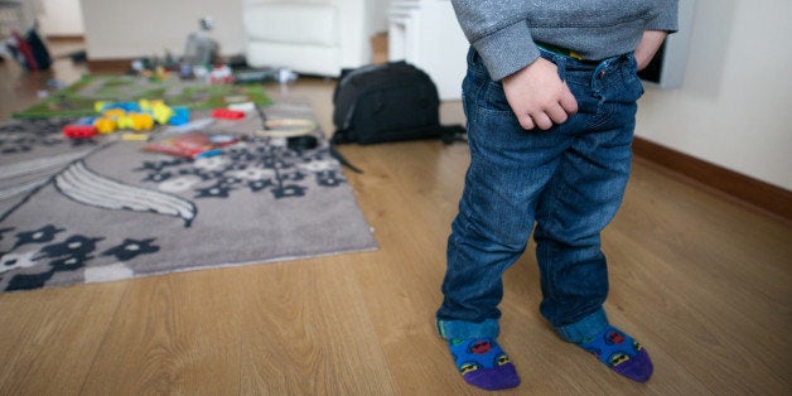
The camera's distance to the blue jeans comes out to 0.99 metres.
In camera coordinates, the black backpack has a depth of 2.17 metres.
In the real scene, the blue jeans at (542, 198) and the black backpack at (387, 106) are separated by 1.26 metres, point to point.
Going straight from the surface at (355, 303) to the surface at (547, 34) covers 0.64 metres.
Checking the surface at (355, 303) against the surface at (764, 90), the farther from the camera turns out to be the surface at (764, 90).
The estimated distance from the surface at (764, 90) to the surface at (687, 53) is 0.29 metres.
The surface at (547, 34) appears at a camera distance of 0.79 metres.
